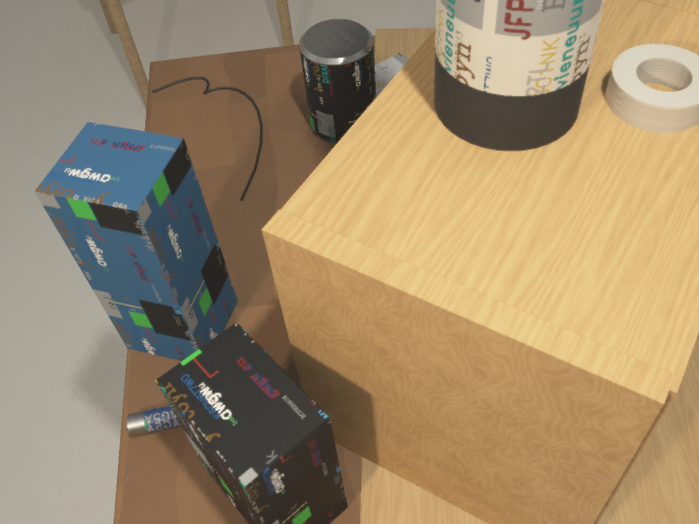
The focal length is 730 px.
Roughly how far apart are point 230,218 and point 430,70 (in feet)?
1.070

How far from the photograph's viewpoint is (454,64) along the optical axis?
15.30 inches

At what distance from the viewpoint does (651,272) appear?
0.355m

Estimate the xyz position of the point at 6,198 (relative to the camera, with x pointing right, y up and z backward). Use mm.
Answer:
(-781, 145, -1688)

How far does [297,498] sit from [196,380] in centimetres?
10.0

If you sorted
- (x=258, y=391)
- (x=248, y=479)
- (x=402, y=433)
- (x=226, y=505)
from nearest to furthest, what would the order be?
(x=248, y=479) → (x=258, y=391) → (x=402, y=433) → (x=226, y=505)

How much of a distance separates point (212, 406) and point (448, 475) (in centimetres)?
17.5

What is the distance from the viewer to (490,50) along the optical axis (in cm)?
36.5

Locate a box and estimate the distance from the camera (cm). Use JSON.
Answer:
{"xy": [257, 432], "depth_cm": 42.1}

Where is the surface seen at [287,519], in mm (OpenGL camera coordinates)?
(-40, -166, -472)

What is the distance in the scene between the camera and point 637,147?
40.9cm

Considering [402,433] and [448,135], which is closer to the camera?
[448,135]

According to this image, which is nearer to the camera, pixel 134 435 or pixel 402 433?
pixel 402 433

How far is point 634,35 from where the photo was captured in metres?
0.473

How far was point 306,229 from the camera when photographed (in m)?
0.387

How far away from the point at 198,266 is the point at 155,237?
0.253ft

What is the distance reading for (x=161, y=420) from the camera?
0.580 metres

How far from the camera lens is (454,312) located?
348 millimetres
